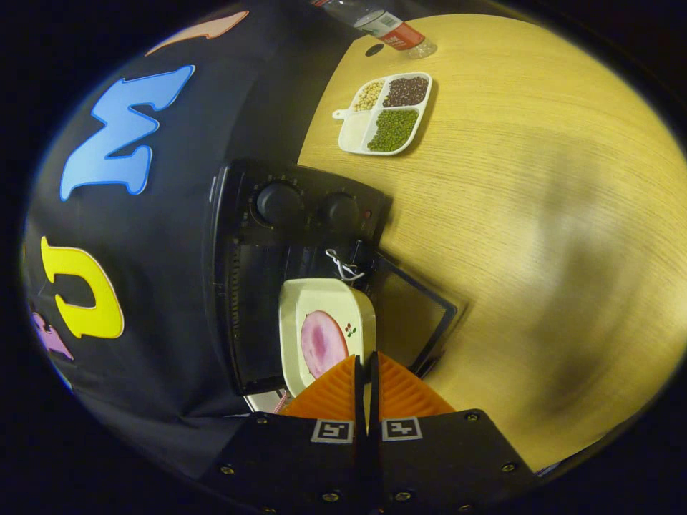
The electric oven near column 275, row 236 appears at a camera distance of 8 in.
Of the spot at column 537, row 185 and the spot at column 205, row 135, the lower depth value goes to the spot at column 537, row 185.
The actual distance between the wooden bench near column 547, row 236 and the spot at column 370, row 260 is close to 7 in.
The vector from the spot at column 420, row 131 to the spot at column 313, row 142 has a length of 11 in.
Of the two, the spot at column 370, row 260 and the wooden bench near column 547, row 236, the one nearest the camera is the wooden bench near column 547, row 236.
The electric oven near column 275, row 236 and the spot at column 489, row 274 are 8 in apart.
